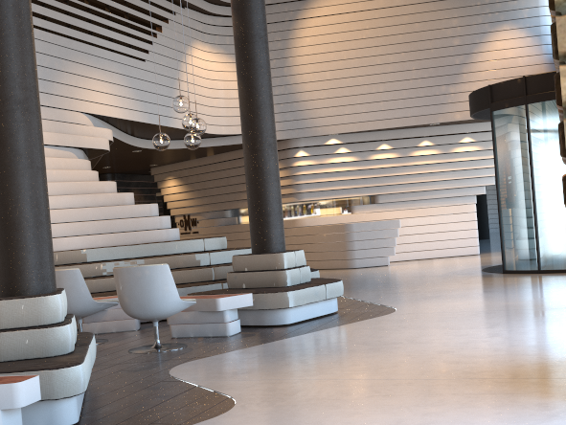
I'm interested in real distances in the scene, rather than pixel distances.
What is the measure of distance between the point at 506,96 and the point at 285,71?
18.6ft

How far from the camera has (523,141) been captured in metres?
12.3

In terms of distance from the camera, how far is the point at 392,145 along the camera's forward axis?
1759 centimetres

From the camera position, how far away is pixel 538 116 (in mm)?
12172

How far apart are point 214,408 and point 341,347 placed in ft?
6.77

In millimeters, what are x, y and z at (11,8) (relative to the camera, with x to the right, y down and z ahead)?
(-1622, -1226, 4984)

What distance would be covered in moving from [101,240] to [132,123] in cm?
389

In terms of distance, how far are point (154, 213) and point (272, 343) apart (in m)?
4.63

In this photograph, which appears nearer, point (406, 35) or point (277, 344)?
point (277, 344)

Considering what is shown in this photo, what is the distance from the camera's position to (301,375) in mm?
5556

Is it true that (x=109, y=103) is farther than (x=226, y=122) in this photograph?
No

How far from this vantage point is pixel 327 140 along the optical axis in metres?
17.3

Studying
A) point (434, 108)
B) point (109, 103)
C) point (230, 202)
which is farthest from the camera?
point (230, 202)

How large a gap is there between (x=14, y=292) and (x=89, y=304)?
3.10m

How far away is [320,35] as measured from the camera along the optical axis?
17036 mm

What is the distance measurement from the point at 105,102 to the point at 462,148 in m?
8.11

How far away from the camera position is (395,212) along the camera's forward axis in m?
18.2

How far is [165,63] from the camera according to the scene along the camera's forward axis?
1486 cm

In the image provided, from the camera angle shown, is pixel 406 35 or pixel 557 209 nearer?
pixel 557 209

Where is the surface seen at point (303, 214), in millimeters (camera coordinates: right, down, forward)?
(422, 56, 18292)

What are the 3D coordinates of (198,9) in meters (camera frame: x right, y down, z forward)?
(-1.61, -3.88, 16.18)

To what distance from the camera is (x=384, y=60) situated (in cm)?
1690

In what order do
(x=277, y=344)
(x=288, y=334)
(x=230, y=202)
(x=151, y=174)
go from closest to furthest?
(x=277, y=344) → (x=288, y=334) → (x=230, y=202) → (x=151, y=174)
